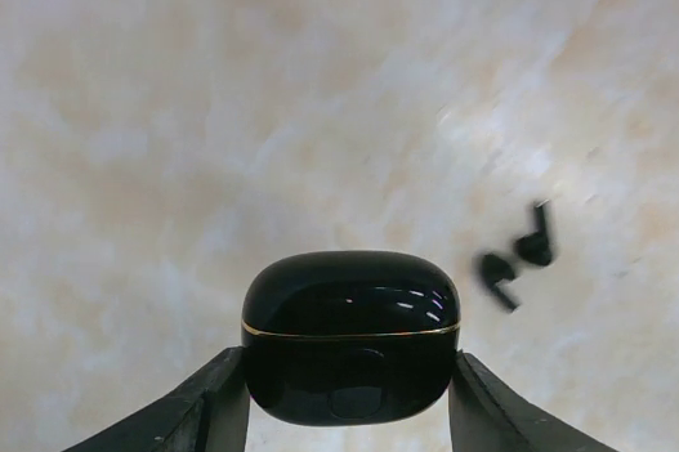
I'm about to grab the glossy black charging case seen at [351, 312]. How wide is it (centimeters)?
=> I'd say 5 centimeters.
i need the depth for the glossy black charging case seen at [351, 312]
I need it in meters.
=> The camera is 0.12 meters from the glossy black charging case seen at [351, 312].
